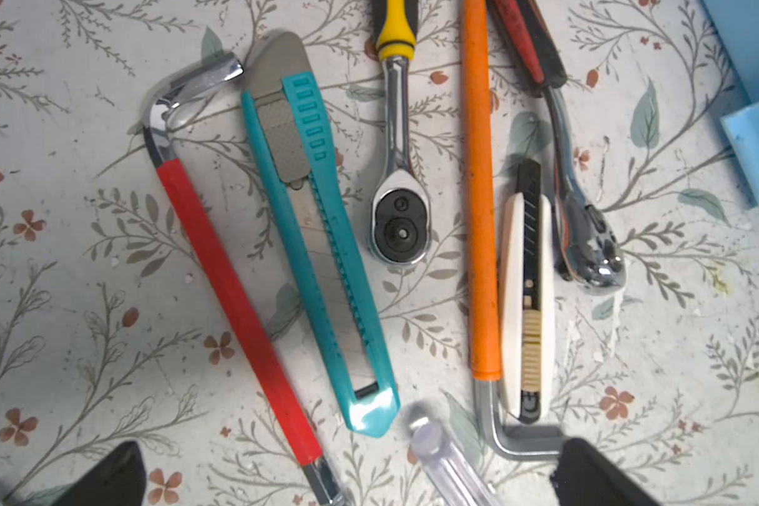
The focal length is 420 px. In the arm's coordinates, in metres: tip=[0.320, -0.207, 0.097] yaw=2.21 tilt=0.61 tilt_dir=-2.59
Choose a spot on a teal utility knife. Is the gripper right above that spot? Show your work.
Teal utility knife: pixel (281, 97)
Going straight down, the gripper lands at: (336, 389)
Error right in the image: about -0.022 m
Error up in the image: about 0.111 m
Image right, in the arm's axes = (cos(yaw), sin(yaw)) = (cos(2.21), sin(2.21)) = (-0.597, 0.803)
Image up, in the arm's axes = (-sin(yaw), cos(yaw)) = (-0.803, -0.597)
Move = error right * image right + error up * image up = -0.022 * (-0.597, 0.803) + 0.111 * (-0.803, -0.597) = (-0.076, -0.084) m
Target = tip + move = (0.320, -0.207) + (-0.076, -0.084) = (0.244, -0.291) m
Length of the move = sqrt((-0.076)^2 + (-0.084)^2) = 0.113 m
Lined up (within 0.02 m)? 0.113 >= 0.02, so no
